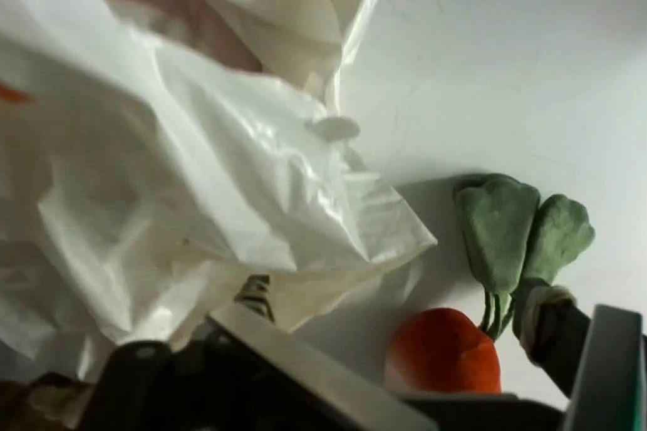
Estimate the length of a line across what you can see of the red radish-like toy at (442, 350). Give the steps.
True size ≈ 7.0 cm
Endpoints: (388, 350), (495, 350)
Apparent size = 495 − 388 = 107 px
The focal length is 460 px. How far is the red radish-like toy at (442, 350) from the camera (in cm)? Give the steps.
Distance from the camera = focal length × true size / apparent size = 460 × 7.0 / 107 = 30.1 cm
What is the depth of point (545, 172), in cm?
33.2
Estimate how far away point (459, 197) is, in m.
0.29
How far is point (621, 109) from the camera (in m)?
0.33
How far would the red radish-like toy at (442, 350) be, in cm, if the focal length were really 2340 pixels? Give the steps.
Distance from the camera = focal length × true size / apparent size = 2340 × 7.0 / 107 = 153.1 cm
